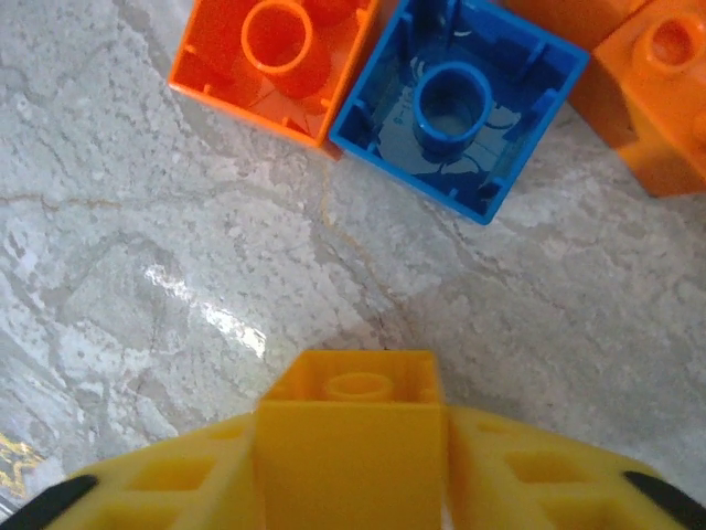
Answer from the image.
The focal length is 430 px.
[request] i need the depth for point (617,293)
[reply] 3.7 in.
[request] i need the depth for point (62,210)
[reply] 4.3 in.
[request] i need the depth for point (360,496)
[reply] 3.0 in.
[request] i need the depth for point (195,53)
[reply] 3.1 in.
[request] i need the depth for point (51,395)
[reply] 4.5 in.
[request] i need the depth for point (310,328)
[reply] 4.1 in.
